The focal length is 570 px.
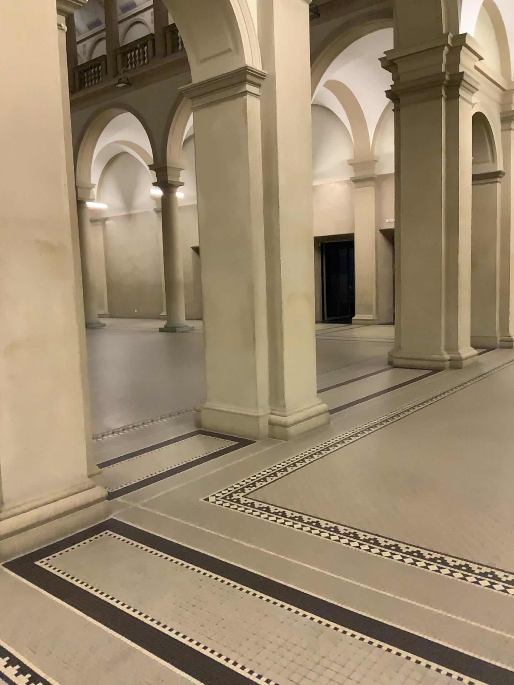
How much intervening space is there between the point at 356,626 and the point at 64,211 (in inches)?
104

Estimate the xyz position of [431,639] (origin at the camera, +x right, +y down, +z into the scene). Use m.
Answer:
(0.70, 1.21, 2.26)

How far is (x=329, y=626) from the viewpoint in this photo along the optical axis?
2.37 metres

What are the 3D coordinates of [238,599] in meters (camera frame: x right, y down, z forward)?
(-0.08, 1.20, 2.59)

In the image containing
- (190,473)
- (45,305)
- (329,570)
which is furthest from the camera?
(190,473)

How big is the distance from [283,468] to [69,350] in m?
1.85

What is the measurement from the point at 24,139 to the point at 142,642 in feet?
8.48

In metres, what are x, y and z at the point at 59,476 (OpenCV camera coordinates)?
(-1.16, 0.83, 3.36)

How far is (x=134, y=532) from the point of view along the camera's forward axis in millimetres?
3299

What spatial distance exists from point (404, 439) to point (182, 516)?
223 centimetres

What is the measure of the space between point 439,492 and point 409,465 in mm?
531

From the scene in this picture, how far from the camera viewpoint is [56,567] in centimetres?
292

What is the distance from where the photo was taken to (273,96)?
497 cm

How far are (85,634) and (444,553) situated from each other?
1773 millimetres

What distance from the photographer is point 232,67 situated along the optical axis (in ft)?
16.1

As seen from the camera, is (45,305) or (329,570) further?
(45,305)

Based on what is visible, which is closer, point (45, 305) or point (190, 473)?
point (45, 305)

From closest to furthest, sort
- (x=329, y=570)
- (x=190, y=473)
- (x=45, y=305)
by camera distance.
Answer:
(x=329, y=570)
(x=45, y=305)
(x=190, y=473)

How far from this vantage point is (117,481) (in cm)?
407

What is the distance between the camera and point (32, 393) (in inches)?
127

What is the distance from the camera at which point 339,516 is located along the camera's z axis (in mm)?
3418

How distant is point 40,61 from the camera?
3.17m
